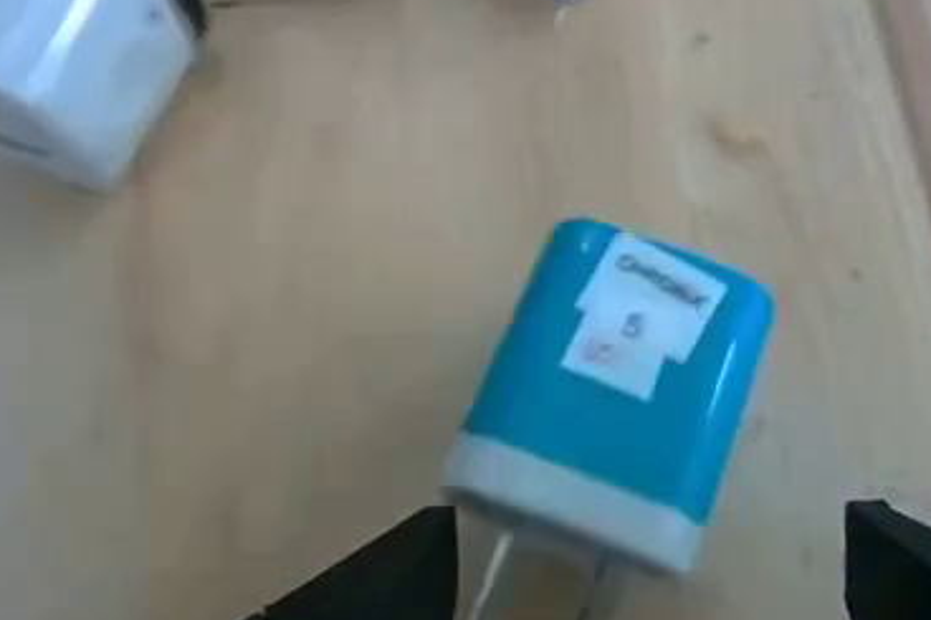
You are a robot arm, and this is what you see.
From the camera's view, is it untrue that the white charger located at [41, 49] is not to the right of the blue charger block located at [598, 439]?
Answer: no
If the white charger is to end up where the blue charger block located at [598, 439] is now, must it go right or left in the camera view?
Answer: right
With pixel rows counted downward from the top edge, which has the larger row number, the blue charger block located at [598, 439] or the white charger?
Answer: the blue charger block
